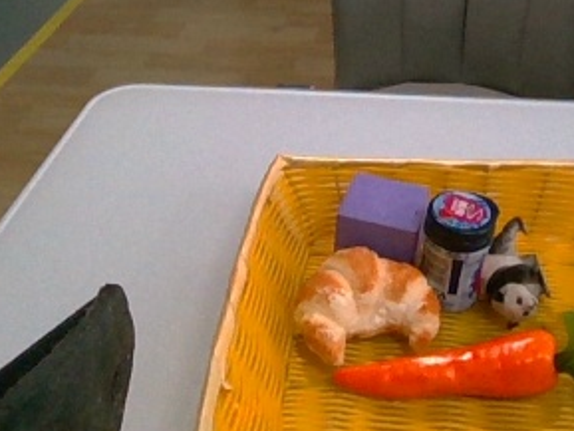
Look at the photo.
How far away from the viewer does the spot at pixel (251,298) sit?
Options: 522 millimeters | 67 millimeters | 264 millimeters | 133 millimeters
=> 522 millimeters
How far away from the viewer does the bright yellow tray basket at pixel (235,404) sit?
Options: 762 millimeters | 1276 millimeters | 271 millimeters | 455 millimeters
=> 455 millimeters
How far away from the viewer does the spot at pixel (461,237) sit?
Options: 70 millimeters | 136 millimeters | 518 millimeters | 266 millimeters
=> 518 millimeters
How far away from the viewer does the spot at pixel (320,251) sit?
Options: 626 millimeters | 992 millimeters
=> 626 millimeters
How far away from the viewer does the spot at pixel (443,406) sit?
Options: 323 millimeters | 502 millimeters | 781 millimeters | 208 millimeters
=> 502 millimeters
